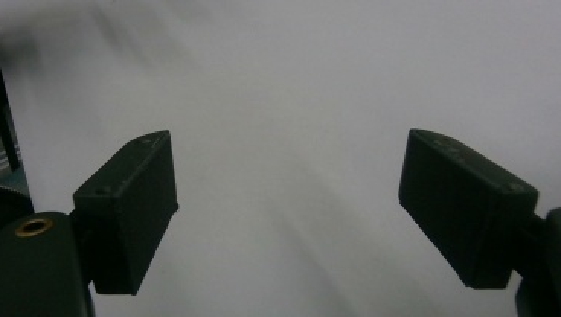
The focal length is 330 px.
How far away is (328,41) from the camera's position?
279 millimetres

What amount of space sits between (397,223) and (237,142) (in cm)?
11.3

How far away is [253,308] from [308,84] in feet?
0.53

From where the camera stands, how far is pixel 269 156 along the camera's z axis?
0.22m

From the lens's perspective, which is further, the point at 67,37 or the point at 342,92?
the point at 67,37

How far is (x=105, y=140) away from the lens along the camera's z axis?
0.24 metres

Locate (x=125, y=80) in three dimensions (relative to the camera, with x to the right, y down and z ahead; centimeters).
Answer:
(-13.5, -6.9, 28.3)

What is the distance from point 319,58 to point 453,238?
20.9 cm

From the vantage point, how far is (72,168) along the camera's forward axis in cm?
23.1

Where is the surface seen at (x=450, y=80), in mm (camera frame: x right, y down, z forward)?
(119, -55, 237)

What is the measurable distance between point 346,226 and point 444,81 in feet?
0.43

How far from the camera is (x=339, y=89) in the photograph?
0.24m

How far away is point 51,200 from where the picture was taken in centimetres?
21.6

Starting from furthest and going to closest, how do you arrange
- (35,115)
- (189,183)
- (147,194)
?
1. (35,115)
2. (189,183)
3. (147,194)

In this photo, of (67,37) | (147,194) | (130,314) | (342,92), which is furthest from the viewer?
(67,37)

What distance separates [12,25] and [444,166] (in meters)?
0.47

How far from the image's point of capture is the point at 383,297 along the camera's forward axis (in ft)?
0.53

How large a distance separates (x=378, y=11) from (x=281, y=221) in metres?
0.22

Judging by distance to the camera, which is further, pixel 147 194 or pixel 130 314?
pixel 130 314

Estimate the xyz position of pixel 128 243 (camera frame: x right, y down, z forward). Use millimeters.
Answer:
(-33, 19, 71)

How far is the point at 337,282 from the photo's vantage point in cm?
16.6

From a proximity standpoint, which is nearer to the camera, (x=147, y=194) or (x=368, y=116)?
(x=147, y=194)

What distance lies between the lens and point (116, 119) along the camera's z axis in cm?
25.5
